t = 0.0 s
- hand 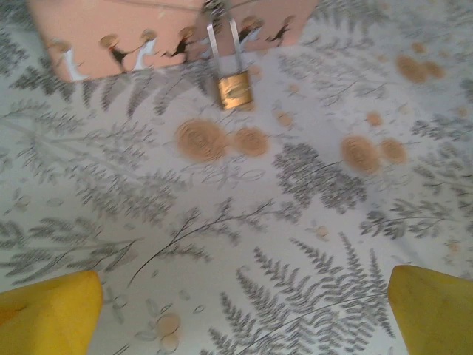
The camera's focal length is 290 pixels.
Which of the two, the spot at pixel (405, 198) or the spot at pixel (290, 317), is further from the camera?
Between the spot at pixel (405, 198) and the spot at pixel (290, 317), the one lying at greater depth is the spot at pixel (405, 198).

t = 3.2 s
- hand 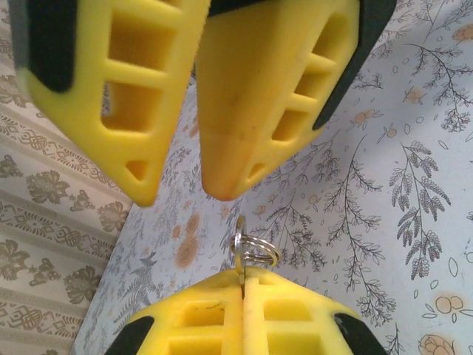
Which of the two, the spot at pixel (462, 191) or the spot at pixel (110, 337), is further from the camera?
Comparing the spot at pixel (110, 337) and the spot at pixel (462, 191), the more distant object is the spot at pixel (110, 337).

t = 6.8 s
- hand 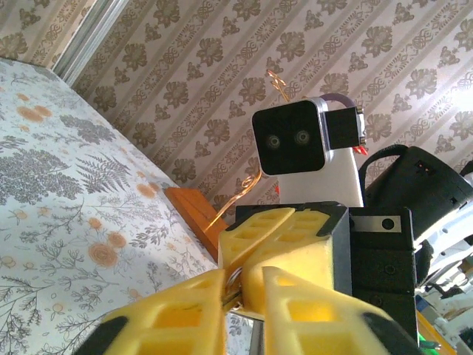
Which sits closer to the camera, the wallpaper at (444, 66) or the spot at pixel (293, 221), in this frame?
Of the spot at pixel (293, 221) and the wallpaper at (444, 66), the one nearer the lens is the spot at pixel (293, 221).

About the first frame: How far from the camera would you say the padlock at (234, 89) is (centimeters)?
The padlock at (234, 89) has a depth from the camera of 23.3 centimetres.

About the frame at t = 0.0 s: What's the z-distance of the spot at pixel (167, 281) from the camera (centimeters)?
The spot at pixel (167, 281) is at a depth of 17.6 centimetres.

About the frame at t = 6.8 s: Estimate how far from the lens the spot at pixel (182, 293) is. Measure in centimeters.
Seen from the camera, the spot at pixel (182, 293) lies at a depth of 7.5 centimetres.

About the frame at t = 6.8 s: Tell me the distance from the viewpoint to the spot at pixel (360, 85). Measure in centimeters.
The distance from the camera to the spot at pixel (360, 85) is 67.0 centimetres.

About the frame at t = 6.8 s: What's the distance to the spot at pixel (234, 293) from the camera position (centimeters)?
The distance from the camera to the spot at pixel (234, 293) is 9.2 centimetres.

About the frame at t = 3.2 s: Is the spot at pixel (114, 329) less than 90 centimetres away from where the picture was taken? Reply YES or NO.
YES

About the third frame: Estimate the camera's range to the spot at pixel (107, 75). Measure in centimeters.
Seen from the camera, the spot at pixel (107, 75) lies at a depth of 74.4 centimetres.

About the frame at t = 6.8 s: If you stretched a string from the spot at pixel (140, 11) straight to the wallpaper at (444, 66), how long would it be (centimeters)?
The wallpaper at (444, 66) lies at a distance from the spot at pixel (140, 11) of about 72.6 centimetres.

